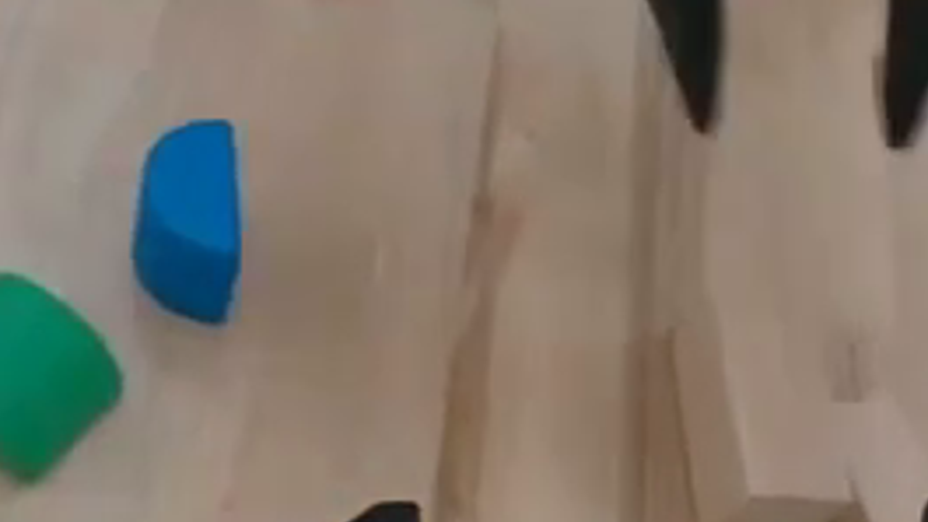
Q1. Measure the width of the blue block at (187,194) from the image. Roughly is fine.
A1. roughly 0.02 m

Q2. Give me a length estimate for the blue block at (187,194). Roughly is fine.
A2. Roughly 0.04 m.

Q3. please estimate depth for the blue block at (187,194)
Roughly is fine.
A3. Close to 0.25 m.

